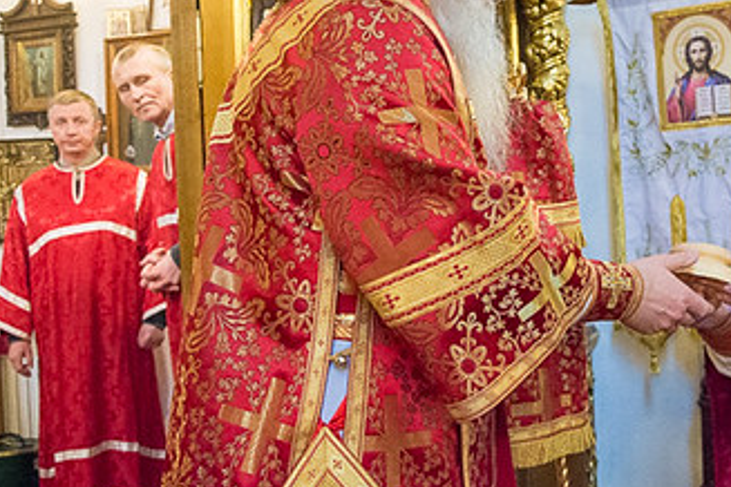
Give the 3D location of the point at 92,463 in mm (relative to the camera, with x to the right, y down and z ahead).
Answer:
(-1235, 1003, 5138)

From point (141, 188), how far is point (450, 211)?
12.8ft

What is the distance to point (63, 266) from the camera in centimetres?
523

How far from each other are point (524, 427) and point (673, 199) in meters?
2.04

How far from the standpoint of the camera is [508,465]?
217cm

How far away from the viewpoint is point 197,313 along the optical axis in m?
1.80

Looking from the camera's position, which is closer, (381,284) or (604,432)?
(381,284)

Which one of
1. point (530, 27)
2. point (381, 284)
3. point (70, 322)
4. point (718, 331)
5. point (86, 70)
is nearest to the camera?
point (381, 284)

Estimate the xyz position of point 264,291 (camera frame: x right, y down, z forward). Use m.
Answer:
(-0.16, 0.08, 1.76)

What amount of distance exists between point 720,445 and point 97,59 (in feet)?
18.5

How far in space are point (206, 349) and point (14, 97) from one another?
6040 millimetres

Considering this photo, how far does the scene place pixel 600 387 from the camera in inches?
177

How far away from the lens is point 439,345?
1.63 m

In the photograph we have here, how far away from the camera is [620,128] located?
421cm

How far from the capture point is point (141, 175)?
537cm

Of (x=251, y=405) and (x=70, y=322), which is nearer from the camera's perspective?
(x=251, y=405)

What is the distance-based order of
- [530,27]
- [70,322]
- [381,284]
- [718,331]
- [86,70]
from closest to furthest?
[381,284]
[718,331]
[530,27]
[70,322]
[86,70]

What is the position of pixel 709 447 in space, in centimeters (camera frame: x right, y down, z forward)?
(138, 82, 422)

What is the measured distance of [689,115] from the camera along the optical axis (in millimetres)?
4020

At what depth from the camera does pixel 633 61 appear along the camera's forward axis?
13.6 feet

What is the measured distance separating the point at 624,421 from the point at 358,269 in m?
3.12

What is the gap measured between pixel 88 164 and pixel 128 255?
504 mm

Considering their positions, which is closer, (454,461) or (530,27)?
(454,461)
